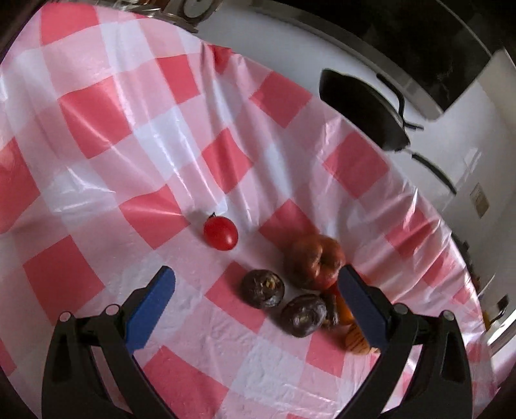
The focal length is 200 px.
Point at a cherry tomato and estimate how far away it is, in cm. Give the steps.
Position in the image: (220, 233)
Endpoints: (203, 225), (238, 240)
Span in pixels = √((238 − 203)² + (240 − 225)²) = 38 px
Real span ≈ 3.7 cm
Depth = focal length × real span / span in pixels = 200 × 3.7 / 38 = 19.5 cm
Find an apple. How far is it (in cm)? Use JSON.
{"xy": [318, 259], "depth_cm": 18.6}
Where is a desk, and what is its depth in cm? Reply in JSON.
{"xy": [113, 135], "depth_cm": 11.5}
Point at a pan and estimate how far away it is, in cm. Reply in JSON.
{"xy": [361, 109], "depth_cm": 35.5}
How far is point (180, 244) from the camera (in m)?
0.17
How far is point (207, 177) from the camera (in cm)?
20.5
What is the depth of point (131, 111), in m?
0.12
